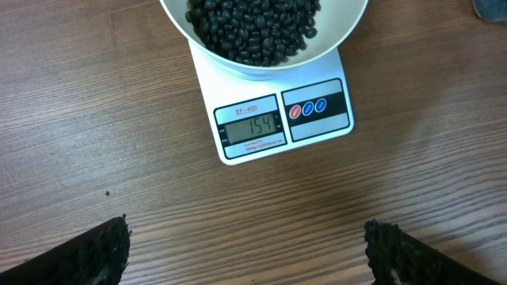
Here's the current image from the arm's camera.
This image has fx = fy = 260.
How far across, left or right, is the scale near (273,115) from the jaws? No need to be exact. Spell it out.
twenty millimetres right
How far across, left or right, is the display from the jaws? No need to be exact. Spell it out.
nine millimetres left
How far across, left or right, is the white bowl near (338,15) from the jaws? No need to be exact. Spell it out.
seventy-three millimetres right
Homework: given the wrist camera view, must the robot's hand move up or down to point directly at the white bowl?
up
